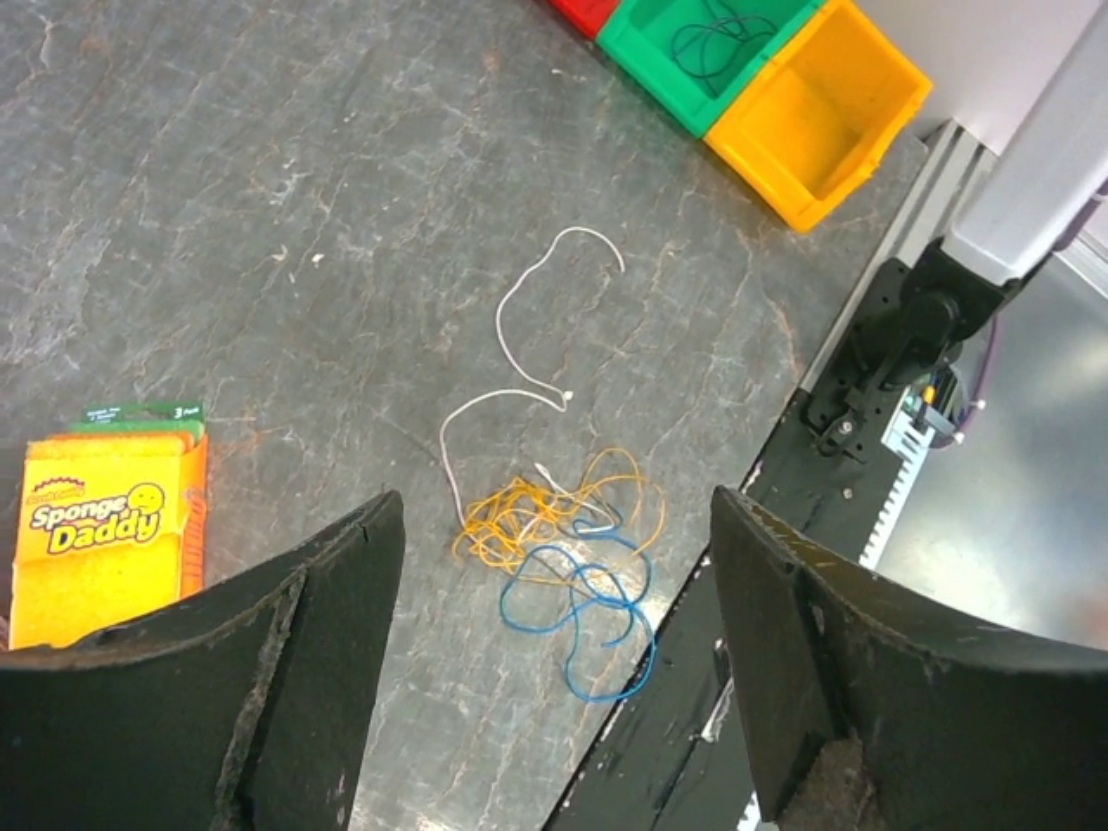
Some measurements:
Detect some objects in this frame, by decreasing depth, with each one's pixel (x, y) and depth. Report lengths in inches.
yellow plastic bin: [823, 113]; 25.6 in
blue string: [681, 38]; 24.5 in
green plastic bin: [695, 56]; 24.5 in
yellow sponge package: [111, 528]; 13.5 in

